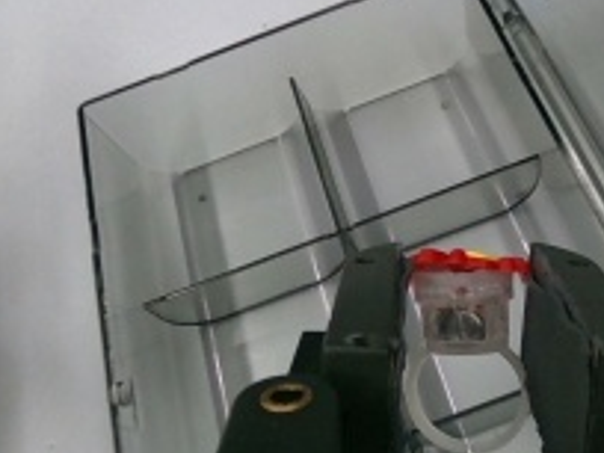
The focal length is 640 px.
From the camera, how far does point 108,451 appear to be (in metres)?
0.20

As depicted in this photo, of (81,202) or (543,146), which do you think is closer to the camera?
(543,146)

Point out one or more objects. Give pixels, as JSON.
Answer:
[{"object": "divided clear box", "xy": [220, 176]}]

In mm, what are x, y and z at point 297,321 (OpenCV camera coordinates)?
(-1, 29, 198)

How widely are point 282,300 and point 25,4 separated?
0.20m

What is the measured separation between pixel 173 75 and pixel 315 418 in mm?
156

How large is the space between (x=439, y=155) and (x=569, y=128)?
0.06 m

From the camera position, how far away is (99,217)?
18.5cm

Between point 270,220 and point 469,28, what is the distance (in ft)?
0.30

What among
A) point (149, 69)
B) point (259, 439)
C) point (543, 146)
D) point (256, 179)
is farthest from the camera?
point (149, 69)

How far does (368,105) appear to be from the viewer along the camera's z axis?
0.23 m

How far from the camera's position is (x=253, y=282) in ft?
0.63

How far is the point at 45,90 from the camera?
279 millimetres

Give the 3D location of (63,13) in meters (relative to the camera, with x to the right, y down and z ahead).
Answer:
(-0.101, -0.092, 0.298)

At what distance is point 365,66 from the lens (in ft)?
0.71

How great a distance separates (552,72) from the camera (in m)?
0.17

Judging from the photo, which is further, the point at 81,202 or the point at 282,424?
the point at 81,202

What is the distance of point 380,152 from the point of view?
0.716ft
